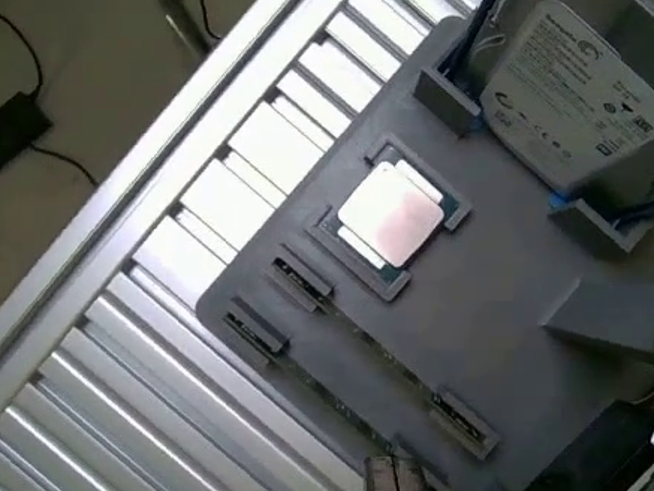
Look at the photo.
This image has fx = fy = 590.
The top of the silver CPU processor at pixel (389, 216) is 2 cm above the table.
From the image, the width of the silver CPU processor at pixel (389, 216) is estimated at 5 cm.
